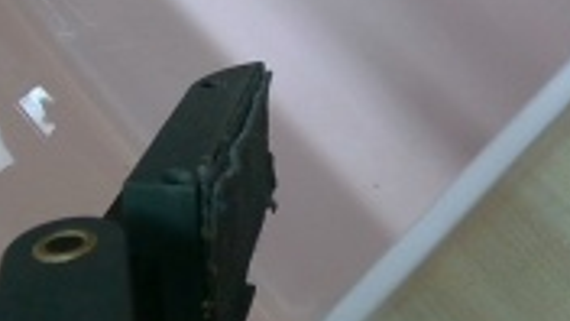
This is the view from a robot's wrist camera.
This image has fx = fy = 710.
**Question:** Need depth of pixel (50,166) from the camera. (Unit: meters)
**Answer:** Around 0.209 m

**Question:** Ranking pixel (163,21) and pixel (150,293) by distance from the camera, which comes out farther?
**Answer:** Pixel (163,21)

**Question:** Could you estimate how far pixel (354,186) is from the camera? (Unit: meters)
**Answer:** Around 0.193 m

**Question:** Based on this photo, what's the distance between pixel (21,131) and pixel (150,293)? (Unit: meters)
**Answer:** Around 0.149 m

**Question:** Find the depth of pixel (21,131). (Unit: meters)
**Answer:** Around 0.212 m

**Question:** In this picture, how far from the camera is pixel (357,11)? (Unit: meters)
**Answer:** Around 0.202 m

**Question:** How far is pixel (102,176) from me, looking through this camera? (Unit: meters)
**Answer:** Around 0.208 m

